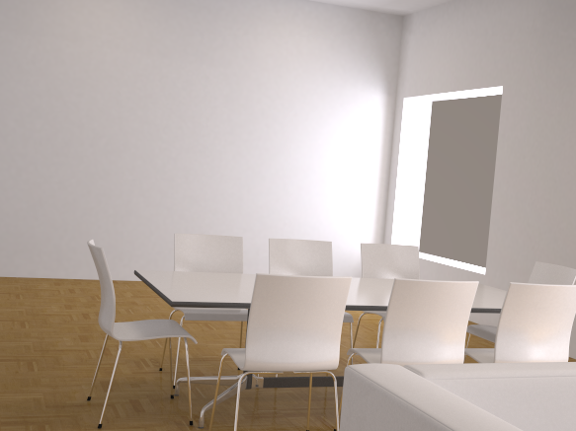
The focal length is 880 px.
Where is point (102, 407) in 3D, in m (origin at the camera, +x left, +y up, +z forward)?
(1.03, -1.08, 4.98)

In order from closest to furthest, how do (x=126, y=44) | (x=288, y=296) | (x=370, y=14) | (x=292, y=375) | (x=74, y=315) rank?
(x=288, y=296) → (x=292, y=375) → (x=74, y=315) → (x=126, y=44) → (x=370, y=14)

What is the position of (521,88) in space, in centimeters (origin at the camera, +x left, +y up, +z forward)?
(-227, 125, 842)

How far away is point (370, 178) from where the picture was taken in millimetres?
11134

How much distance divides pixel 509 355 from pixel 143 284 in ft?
20.3

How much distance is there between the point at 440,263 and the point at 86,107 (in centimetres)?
432

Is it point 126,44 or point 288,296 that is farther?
point 126,44

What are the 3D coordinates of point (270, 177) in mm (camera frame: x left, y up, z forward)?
(210, 467, 10722)

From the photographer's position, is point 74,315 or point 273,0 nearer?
point 74,315

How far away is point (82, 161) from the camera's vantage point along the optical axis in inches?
395

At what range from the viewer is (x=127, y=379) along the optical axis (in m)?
5.67

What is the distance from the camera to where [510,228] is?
845cm

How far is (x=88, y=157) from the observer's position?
10050 millimetres

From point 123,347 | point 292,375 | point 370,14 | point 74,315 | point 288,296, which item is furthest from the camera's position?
point 370,14

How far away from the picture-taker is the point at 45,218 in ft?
32.7

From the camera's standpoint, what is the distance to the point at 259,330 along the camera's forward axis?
412 centimetres

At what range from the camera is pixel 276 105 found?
10.7 metres

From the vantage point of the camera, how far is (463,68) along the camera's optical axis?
9.53m

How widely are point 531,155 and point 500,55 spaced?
125 centimetres

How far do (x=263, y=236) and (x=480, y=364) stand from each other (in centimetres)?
814

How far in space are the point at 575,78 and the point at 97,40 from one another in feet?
17.3

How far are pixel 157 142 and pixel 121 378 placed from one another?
4985 millimetres

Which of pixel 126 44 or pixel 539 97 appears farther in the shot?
pixel 126 44
